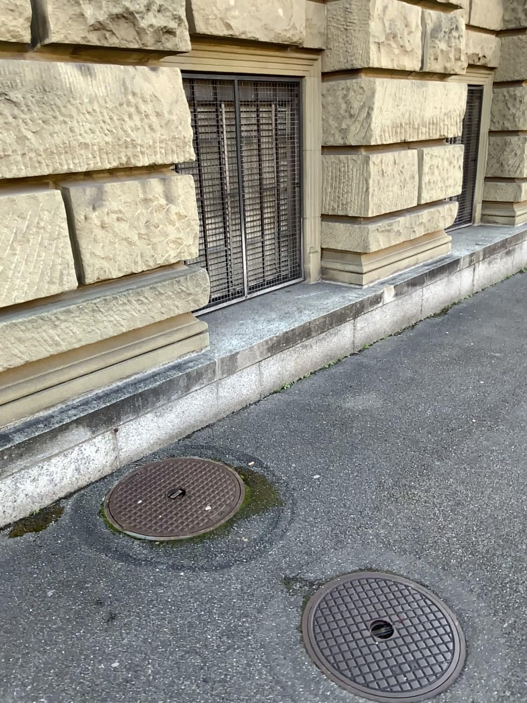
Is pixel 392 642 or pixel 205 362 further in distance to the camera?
pixel 205 362

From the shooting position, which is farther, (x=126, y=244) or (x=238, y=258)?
(x=238, y=258)

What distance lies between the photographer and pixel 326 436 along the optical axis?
3.23 m

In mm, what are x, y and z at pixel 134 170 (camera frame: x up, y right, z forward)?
(838, -617, 2801)

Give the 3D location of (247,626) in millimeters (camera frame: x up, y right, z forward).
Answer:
(-970, -53, 1993)

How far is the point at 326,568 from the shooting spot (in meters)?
2.25

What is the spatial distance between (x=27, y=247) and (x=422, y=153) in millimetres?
3597

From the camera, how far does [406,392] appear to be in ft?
12.3

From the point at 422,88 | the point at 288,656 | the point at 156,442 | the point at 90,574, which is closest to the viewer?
the point at 288,656

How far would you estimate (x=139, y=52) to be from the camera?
2721 mm

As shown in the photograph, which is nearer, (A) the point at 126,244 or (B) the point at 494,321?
(A) the point at 126,244

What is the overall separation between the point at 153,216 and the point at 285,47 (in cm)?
186

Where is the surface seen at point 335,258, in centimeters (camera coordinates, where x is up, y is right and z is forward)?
(69, 58, 464)

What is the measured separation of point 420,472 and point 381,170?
8.46ft

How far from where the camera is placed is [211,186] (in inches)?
157

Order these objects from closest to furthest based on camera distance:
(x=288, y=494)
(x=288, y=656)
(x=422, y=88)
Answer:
(x=288, y=656) < (x=288, y=494) < (x=422, y=88)

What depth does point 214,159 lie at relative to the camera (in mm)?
3953

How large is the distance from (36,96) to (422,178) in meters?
3.51

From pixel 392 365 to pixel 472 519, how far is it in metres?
1.77

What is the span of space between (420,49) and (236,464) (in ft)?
11.7

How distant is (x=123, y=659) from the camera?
6.14ft

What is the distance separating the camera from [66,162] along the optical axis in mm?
2492

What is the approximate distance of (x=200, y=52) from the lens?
135 inches
